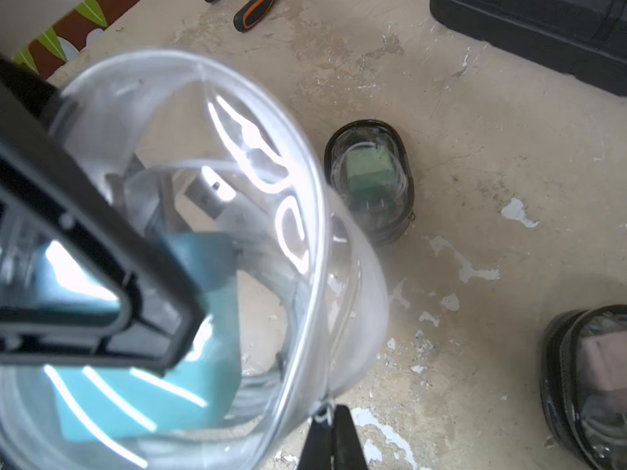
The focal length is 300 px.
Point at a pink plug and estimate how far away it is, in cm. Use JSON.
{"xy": [621, 394], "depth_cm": 19.2}
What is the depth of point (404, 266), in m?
0.267
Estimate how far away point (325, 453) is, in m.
0.073
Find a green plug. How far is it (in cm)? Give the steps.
Pixel: (369, 187)
Opposite edges: (368, 147), (375, 206)
Size in pixels = √((375 − 368)² + (206 − 147)²) = 59 px
True size ≈ 5.2 cm
Distance from the camera = focal length × true size ÷ size in pixels = 300 × 5.2 ÷ 59 = 26.4 cm
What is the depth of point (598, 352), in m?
0.200
